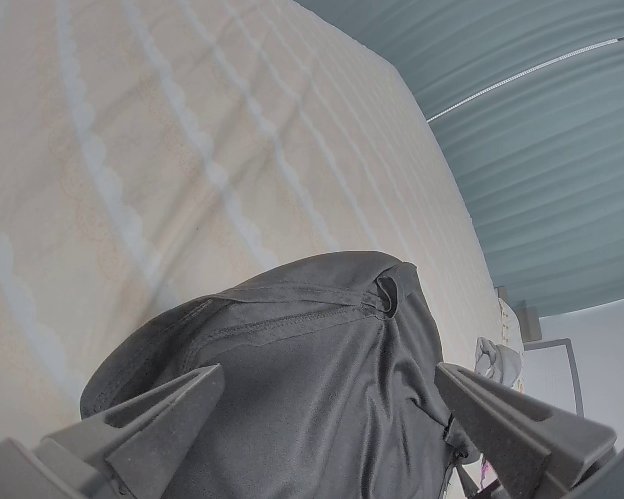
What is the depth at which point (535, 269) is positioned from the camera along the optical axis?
1.190m

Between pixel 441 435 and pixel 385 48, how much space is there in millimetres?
1814

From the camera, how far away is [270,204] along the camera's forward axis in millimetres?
196

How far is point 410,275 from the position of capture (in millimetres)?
303

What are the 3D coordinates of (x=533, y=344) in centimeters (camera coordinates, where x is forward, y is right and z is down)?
(109.4, 152.4, 65.3)

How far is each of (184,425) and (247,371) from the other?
0.077m

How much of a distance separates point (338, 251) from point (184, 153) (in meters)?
0.166

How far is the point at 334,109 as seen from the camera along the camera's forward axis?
321 mm

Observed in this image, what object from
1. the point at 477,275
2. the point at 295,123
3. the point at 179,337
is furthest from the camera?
the point at 477,275

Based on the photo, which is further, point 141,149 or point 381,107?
point 381,107

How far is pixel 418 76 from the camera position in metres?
1.116

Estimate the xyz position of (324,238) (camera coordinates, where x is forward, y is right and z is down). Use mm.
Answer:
(230, 13, -11)

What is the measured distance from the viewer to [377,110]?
0.467m

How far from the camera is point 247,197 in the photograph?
18.1cm

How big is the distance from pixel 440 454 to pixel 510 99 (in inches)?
63.70

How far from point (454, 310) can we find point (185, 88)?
0.593m

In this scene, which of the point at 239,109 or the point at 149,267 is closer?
the point at 149,267

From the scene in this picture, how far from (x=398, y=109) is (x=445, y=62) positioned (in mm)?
887

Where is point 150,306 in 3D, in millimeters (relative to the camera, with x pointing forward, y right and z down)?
(115, -93, 32)

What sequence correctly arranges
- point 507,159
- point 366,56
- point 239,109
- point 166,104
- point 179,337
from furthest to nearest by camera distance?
point 507,159 → point 366,56 → point 239,109 → point 166,104 → point 179,337

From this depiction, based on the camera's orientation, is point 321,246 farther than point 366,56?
No

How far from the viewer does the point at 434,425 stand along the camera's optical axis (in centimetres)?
27.4

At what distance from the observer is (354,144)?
330 millimetres
